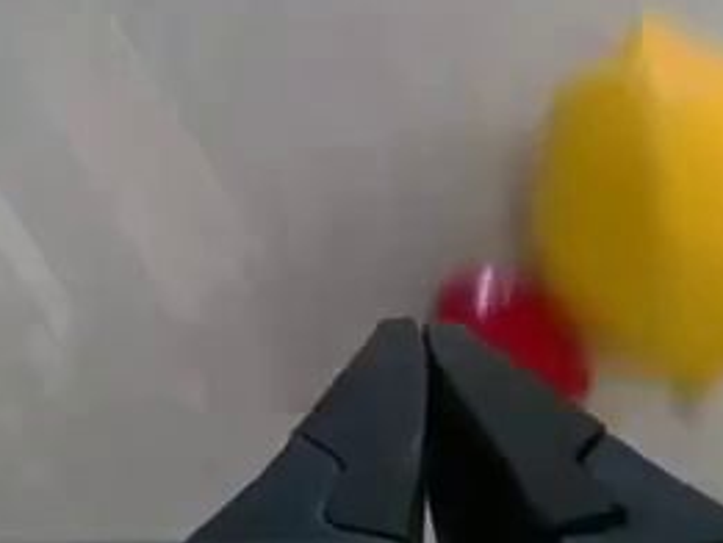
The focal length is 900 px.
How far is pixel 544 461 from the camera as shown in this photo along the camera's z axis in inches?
2.78

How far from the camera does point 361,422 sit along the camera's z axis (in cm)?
7.7

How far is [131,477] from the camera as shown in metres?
0.190

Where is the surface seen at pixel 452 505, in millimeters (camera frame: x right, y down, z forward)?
(9, 22, 86)

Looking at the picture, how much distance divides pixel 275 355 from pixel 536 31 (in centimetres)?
9.5

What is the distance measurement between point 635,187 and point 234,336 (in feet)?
0.291

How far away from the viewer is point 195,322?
194mm

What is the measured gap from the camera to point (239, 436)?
0.632ft

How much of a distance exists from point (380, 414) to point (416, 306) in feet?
0.393

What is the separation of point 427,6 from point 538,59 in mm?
28

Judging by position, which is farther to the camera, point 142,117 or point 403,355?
point 142,117

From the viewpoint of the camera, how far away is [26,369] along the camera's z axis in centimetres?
19.0

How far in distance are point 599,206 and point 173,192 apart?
0.091 metres

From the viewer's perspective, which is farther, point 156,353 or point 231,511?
point 156,353

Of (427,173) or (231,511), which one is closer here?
(231,511)

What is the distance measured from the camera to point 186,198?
0.196 m

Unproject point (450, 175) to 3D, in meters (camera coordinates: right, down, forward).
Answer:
(0.020, -0.022, 0.201)

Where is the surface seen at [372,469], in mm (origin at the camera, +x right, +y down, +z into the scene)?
(1, 15, 69)

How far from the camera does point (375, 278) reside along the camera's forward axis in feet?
0.649

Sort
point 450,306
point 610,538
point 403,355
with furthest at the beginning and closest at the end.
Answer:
point 450,306 → point 403,355 → point 610,538

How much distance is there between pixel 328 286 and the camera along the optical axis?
19.7 centimetres

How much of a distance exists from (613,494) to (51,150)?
160 mm

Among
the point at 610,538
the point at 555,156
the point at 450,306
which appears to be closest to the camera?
the point at 610,538
